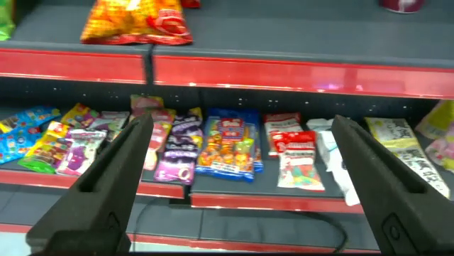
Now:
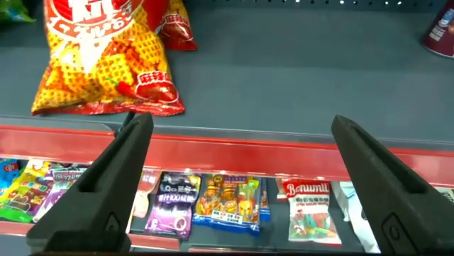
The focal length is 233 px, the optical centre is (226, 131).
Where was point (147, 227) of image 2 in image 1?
[155, 177]
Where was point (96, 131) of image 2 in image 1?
[128, 54]
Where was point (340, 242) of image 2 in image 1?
[323, 189]
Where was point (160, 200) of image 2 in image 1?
[167, 155]
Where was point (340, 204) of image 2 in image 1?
[324, 159]
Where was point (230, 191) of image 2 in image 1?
[227, 147]
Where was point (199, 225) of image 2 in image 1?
[201, 174]
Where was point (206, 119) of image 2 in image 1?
[209, 46]
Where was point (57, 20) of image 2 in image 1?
out of view
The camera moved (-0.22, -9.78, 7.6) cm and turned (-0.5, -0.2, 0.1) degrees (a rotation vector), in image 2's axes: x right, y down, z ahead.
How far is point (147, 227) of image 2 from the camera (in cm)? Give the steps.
Match in image 1: (155, 177)
Lens distortion: small
Corrected for the turn = (155, 177) rotated by (0.5, 0.2, -0.1) degrees = (156, 175)
Shift in y = 175 - 227 = -52 px
Pixels from centre = 175 - 131 = 44 px
Depth = (focal length * move down - pixels from centre * move ahead) / shift = (233 * (-9.78) - 44 * 7.6) / (-52) = (-2278.74 - 334.4) / (-52) = -2613.14 / (-52) = 50.3 cm
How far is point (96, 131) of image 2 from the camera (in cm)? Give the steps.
Match in image 1: (128, 54)
Lens distortion: small
Corrected for the turn = (128, 54) rotated by (0.5, 0.2, -0.1) degrees = (129, 52)
Shift in y = 52 - 131 = -79 px
Pixels from centre = 52 - 131 = -79 px
Depth = (focal length * move down - pixels from centre * move ahead) / shift = (233 * (-9.78) - (-79) * 7.6) / (-79) = (-2278.74 - (-600.4)) / (-79) = -1678.34 / (-79) = 21.2 cm
